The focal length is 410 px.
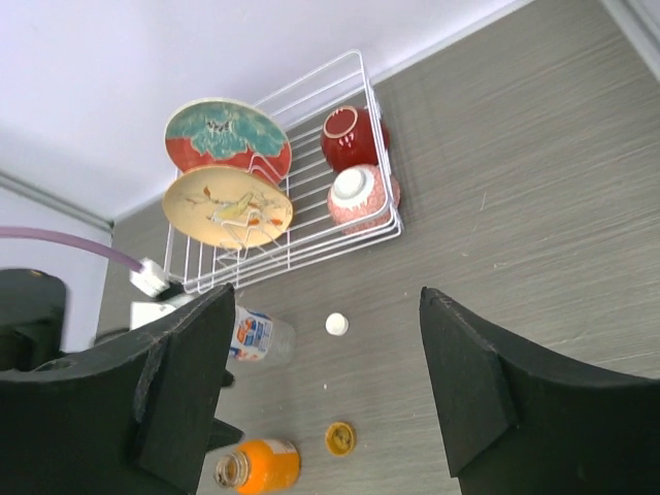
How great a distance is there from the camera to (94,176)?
936mm

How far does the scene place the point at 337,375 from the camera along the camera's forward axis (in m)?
0.566

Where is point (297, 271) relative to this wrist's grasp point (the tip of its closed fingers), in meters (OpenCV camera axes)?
(-0.054, 0.023, 0.522)

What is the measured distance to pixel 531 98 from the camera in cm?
57.3

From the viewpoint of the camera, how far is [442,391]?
11.6 cm

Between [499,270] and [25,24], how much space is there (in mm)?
799

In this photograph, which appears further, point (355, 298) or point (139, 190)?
point (139, 190)

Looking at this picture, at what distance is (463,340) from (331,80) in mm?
743

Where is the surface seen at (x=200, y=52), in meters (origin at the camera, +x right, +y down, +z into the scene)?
(-0.227, -0.338, 0.696)

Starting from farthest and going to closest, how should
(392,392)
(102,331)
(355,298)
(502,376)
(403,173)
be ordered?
(102,331), (403,173), (355,298), (392,392), (502,376)

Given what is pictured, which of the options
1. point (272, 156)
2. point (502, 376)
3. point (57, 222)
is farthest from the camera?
point (57, 222)

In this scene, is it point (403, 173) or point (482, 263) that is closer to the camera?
point (482, 263)

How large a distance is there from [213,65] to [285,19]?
0.156 metres

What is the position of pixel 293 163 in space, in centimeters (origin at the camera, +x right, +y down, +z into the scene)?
(-7.2, -15.9, 76.7)

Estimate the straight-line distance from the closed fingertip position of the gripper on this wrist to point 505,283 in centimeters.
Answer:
41.2

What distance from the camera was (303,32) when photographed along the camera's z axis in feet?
2.243

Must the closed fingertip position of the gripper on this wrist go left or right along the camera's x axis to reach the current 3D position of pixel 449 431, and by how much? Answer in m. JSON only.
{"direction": "right", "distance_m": 0.035}

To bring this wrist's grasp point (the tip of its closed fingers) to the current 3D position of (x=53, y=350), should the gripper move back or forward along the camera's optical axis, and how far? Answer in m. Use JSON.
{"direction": "forward", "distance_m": 0.109}

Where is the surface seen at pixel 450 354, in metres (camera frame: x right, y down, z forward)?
(0.032, 0.029, 0.109)

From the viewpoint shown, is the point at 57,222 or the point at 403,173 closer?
the point at 403,173

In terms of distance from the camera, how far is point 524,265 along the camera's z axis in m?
0.495

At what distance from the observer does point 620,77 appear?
1.703 feet

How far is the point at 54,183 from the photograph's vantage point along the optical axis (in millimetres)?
940

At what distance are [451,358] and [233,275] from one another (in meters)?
0.659

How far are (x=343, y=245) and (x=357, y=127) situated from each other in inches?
7.27

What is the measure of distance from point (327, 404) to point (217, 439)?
0.249 metres

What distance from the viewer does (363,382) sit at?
544 millimetres
